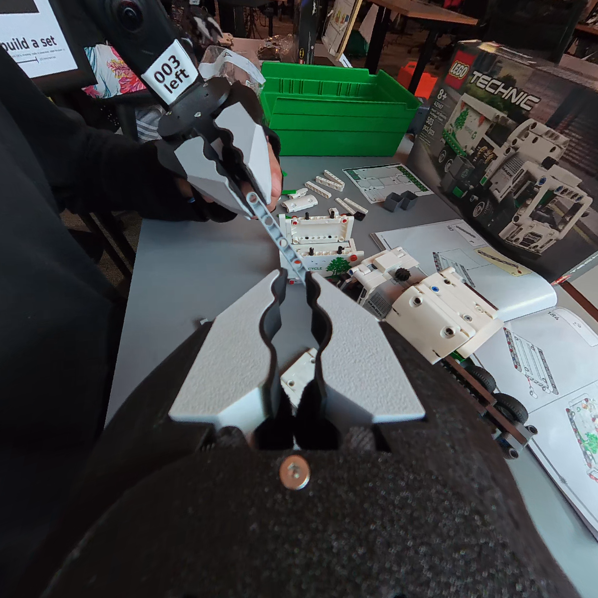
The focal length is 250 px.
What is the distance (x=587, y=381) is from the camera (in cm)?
27.4

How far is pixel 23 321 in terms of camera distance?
18.6 cm

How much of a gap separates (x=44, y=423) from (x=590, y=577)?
41.7 centimetres

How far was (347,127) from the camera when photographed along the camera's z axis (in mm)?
486

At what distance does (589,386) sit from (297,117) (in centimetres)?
56.0

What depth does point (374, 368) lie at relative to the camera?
76 millimetres

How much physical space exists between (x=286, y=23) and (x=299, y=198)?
5.835 metres

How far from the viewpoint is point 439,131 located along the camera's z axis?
17.75 inches

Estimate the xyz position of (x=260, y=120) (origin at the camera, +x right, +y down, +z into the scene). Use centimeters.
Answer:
(-2.7, -12.5, 17.5)

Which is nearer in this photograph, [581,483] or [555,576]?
[555,576]

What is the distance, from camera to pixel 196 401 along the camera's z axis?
0.219 feet

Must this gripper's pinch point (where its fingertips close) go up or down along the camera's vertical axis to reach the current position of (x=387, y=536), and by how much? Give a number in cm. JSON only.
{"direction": "down", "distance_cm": 5.5}

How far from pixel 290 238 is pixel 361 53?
5.155 metres

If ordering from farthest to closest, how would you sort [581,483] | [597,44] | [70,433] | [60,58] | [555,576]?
1. [597,44]
2. [60,58]
3. [581,483]
4. [70,433]
5. [555,576]

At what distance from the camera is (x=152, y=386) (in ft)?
0.233

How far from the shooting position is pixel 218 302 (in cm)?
29.5

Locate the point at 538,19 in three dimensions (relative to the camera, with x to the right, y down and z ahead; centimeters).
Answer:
(97.7, -114.1, 102.3)

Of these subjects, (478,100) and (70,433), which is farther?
(478,100)

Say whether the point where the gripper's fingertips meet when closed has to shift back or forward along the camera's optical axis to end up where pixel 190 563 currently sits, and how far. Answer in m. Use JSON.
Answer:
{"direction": "back", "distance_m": 0.113}

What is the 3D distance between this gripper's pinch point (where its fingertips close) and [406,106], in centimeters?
51.0

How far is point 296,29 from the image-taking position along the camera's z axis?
1.137 meters

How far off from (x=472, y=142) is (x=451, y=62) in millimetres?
134

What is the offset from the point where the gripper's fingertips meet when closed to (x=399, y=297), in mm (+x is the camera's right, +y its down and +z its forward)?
(93, 14, 78)

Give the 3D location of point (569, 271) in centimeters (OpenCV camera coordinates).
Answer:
(35.4, -3.6, 32.8)

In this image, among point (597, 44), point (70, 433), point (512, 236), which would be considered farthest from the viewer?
point (597, 44)

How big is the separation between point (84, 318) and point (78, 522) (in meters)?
0.256

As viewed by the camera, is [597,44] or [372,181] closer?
[372,181]
